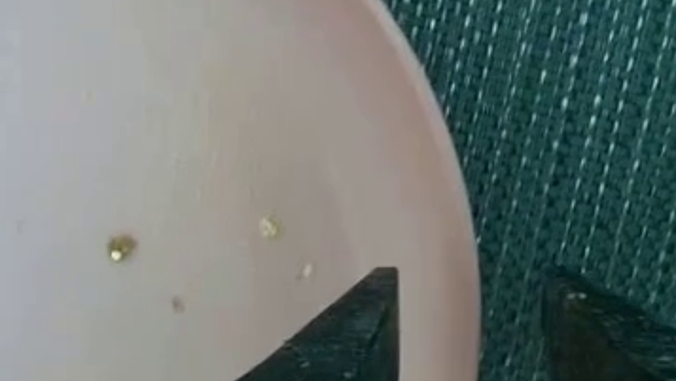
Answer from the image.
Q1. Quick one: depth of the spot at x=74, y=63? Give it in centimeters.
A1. 12.8

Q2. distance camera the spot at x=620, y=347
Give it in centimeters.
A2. 7.3

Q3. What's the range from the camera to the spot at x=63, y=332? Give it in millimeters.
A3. 133

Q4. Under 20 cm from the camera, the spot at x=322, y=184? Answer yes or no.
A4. yes

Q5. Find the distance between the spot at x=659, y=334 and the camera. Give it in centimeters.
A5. 7.6

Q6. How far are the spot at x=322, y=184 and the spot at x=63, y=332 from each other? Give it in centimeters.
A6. 6.1

